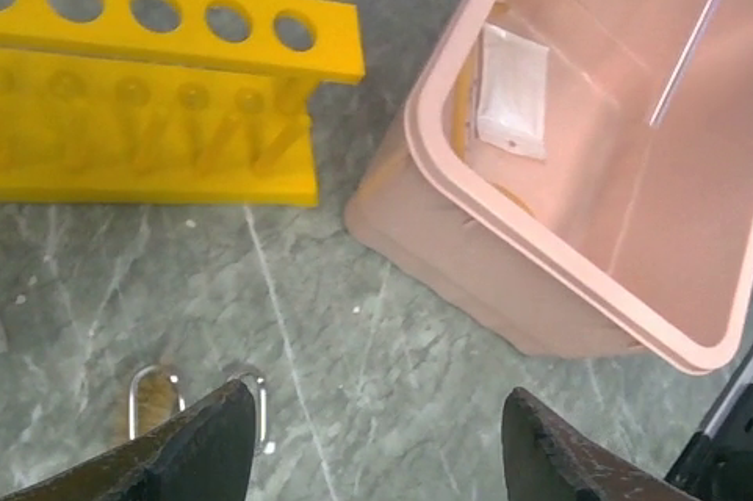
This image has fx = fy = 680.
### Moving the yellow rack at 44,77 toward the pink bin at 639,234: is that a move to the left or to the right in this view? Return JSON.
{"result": "right"}

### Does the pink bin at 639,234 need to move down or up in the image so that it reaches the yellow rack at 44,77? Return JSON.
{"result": "up"}

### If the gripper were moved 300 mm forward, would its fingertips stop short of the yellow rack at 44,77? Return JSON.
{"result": false}

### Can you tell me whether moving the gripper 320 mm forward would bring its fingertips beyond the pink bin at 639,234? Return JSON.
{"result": true}

